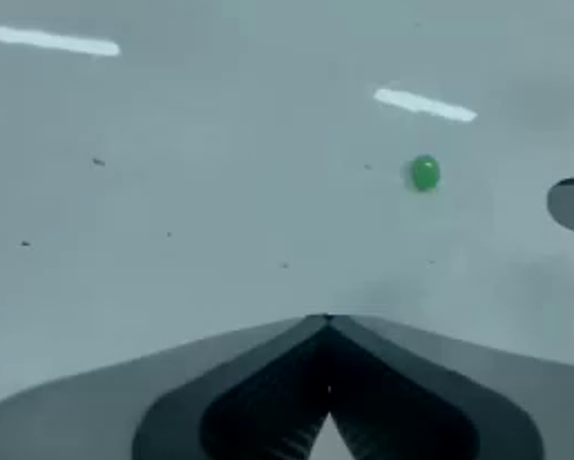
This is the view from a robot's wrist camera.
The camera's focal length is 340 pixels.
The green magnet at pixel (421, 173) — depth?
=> Looks like 0.268m.
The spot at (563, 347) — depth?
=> Looks like 0.319m.
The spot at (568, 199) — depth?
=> Looks like 0.157m.
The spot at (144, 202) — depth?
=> Looks like 0.218m.
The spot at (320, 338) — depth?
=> Looks like 0.106m.
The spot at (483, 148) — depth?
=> Looks like 0.300m.
